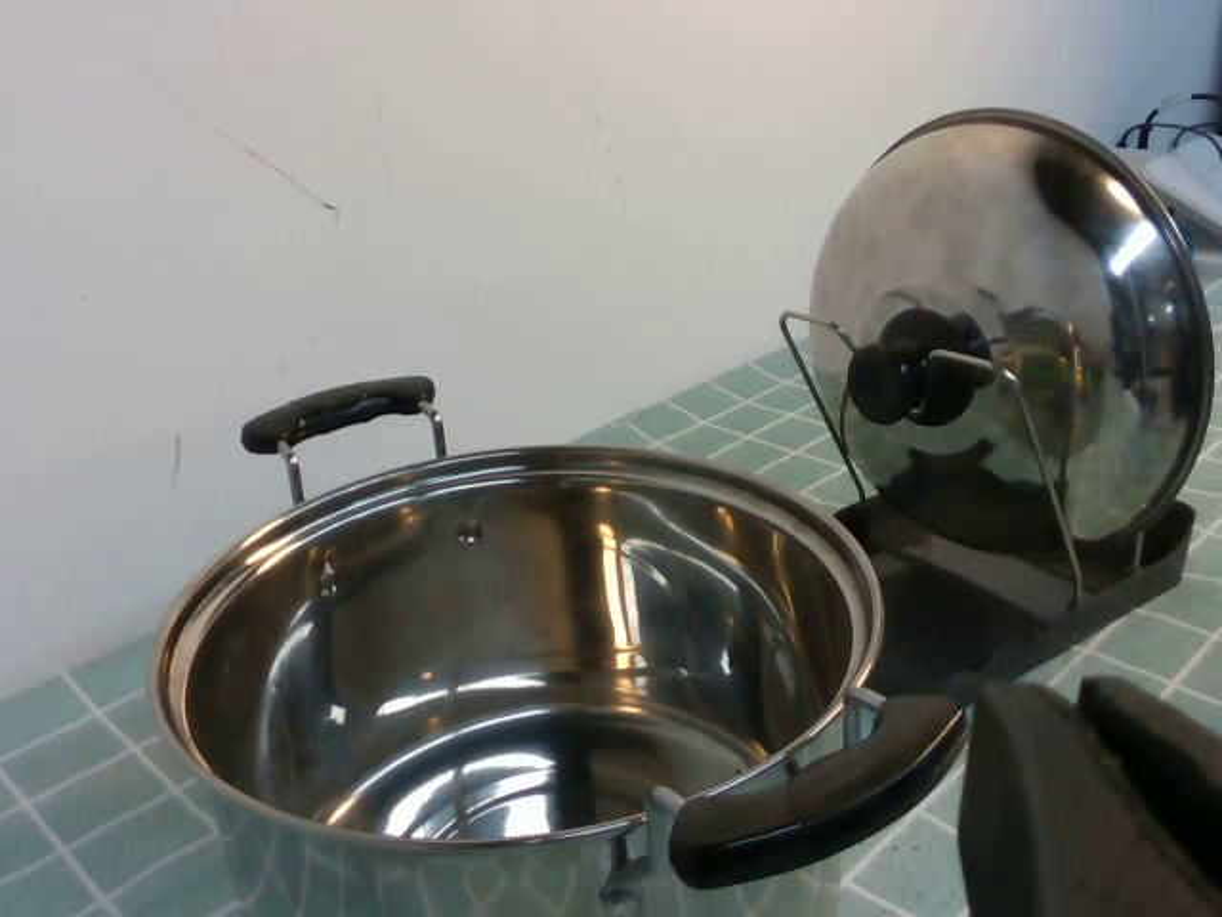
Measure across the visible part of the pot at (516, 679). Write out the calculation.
Real span ≈ 22.2 cm
Opposite edges: (157, 647), (879, 647)
Apparent span = 879 - 157 = 722 px
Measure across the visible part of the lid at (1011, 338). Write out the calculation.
Real span ≈ 20.8 cm
Opposite edges: (1011, 111), (1011, 549)
Apparent span = 549 - 111 = 438 px
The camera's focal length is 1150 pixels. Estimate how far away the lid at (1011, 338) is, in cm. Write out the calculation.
Distance from the camera = focal length × real span / apparent span = 1150 × 20.8 / 438 = 54.6 cm
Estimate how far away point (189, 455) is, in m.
0.617
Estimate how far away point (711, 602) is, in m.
0.463
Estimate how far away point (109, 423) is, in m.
0.580
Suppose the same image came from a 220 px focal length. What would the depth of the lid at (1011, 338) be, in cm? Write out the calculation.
Distance from the camera = focal length × real span / apparent span = 220 × 20.8 / 438 = 10.4 cm
